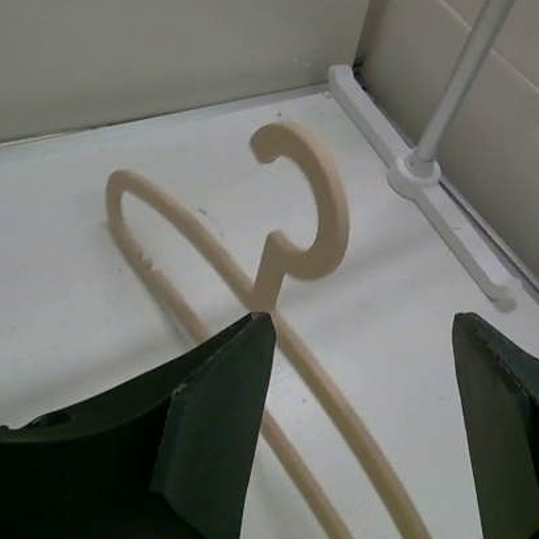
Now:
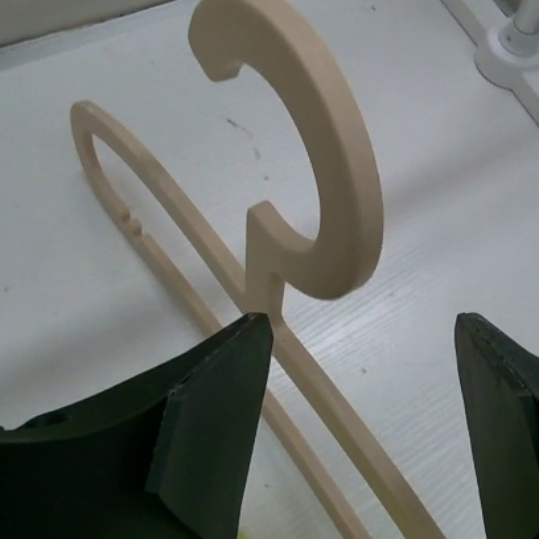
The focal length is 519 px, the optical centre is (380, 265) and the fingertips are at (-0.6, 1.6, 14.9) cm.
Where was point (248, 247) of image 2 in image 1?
[263, 260]
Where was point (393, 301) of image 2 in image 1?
[326, 349]
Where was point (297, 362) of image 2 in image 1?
[300, 353]
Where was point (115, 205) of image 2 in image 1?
[131, 247]
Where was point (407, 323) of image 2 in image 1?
[338, 366]
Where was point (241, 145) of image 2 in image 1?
[210, 227]
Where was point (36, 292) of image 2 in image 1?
[56, 314]
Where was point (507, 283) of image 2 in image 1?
[413, 340]
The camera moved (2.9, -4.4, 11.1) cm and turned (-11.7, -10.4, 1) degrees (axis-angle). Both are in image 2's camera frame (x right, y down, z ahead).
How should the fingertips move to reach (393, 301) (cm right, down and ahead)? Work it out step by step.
Match in image 1: (326, 349)
Lens distortion: small
Without the rotation = (326, 349) rotated by (11.7, 10.4, -1) degrees = (421, 242)
Disparity in y = 242 − 301 = -59 px
Pixels from centre = 242 − 265 = -23 px
Depth = (focal length × move down − pixels from centre × move ahead) ÷ disparity = (519 × (-4.4) − (-23) × 11.1) ÷ (-59) = (-2283.6 − (-255.3)) ÷ (-59) = -2028.3 ÷ (-59) = 34.4 cm
Right of the camera = (x − centre x) × depth ÷ focal length = (393 − 380) × 34.4 ÷ 519 = 0.9 cm
Down from the camera = (y − centre y) × depth ÷ focal length = (301 − 265) × 34.4 ÷ 519 = 2.4 cm
From the fingertips = (right, down, depth) − fingertips = (0.9, 2.4, 34.4) − (-0.6, 1.6, 14.9) = (1.5, 0.8, 19.5) cm
Between the fingers? no
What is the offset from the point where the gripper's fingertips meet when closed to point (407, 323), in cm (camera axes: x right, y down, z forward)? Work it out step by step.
Match in image 1: (338, 366)
Lens distortion: small
Without the rotation = (338, 366) rotated by (11.7, 10.4, -1) degrees = (434, 258)
Disparity in y = 258 − 323 = -65 px
Pixels from centre = 258 − 265 = -7 px
Depth = (focal length × move down − pixels from centre × move ahead) ÷ disparity = (519 × (-4.4) − (-7) × 11.1) ÷ (-65) = (-2283.6 − (-77.7)) ÷ (-65) = -2205.9 ÷ (-65) = 33.9 cm
Right of the camera = (x − centre x) × depth ÷ focal length = (407 − 380) × 33.9 ÷ 519 = 1.8 cm
Down from the camera = (y − centre y) × depth ÷ focal length = (323 − 265) × 33.9 ÷ 519 = 3.8 cm
From the fingertips = (right, down, depth) − fingertips = (1.8, 3.8, 33.9) − (-0.6, 1.6, 14.9) = (2.4, 2.2, 19.0) cm
Between the fingers? no
